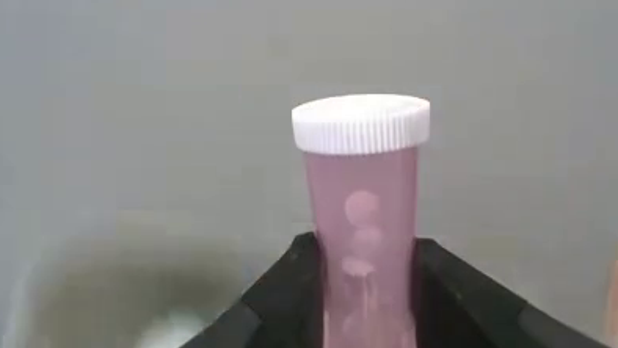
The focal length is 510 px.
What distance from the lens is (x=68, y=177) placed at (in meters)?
0.236

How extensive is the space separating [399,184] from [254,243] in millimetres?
162

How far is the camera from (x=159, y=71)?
0.247 m

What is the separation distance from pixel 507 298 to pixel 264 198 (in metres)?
0.184

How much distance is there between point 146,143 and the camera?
244 mm

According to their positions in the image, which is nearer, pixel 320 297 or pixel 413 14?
pixel 320 297

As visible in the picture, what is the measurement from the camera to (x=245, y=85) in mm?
255

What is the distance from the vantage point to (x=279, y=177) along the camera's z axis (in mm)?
255

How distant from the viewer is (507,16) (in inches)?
11.28

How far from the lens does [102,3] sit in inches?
9.65

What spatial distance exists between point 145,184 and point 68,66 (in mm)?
66

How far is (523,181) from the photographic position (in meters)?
0.280

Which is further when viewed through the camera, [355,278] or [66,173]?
[66,173]

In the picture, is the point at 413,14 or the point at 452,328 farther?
the point at 413,14

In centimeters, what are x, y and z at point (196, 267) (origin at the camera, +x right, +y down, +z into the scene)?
(-5.3, 4.4, 24.2)

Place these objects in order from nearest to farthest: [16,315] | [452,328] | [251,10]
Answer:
1. [452,328]
2. [16,315]
3. [251,10]

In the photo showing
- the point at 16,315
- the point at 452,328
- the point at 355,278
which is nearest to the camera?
the point at 452,328

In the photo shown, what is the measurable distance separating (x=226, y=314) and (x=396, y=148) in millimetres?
42

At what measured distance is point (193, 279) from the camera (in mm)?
241

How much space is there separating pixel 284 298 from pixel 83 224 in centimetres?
18.8

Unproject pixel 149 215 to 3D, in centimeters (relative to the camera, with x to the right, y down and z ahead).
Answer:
(-7.5, 2.0, 24.1)

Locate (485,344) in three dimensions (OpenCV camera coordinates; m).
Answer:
(0.023, 0.022, 0.066)

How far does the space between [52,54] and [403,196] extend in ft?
0.678
